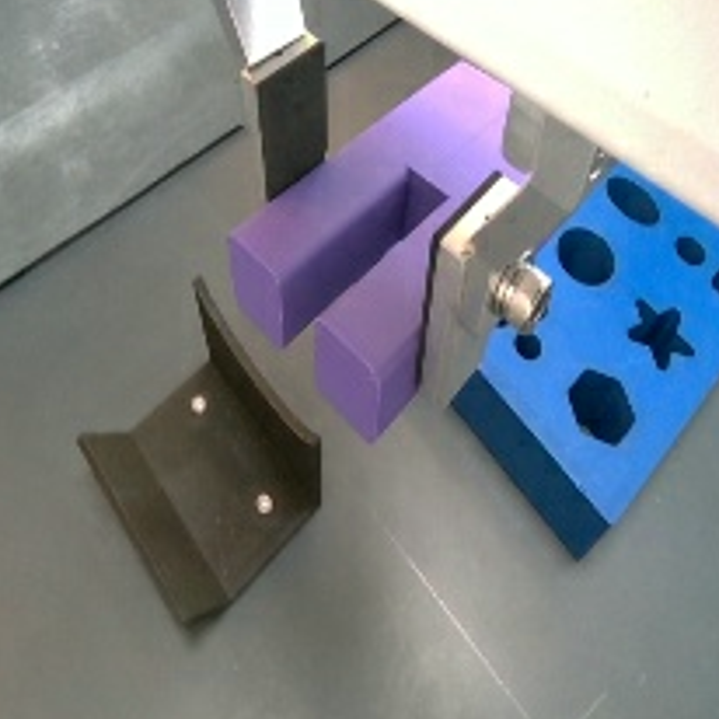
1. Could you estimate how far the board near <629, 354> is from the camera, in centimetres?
37.5 cm
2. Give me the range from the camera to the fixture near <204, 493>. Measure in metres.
0.359 m
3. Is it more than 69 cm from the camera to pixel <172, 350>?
no
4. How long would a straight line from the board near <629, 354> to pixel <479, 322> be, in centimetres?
30.8 cm
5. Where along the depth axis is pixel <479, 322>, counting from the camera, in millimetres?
112 mm
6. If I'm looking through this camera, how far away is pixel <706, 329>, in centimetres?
38.9 cm
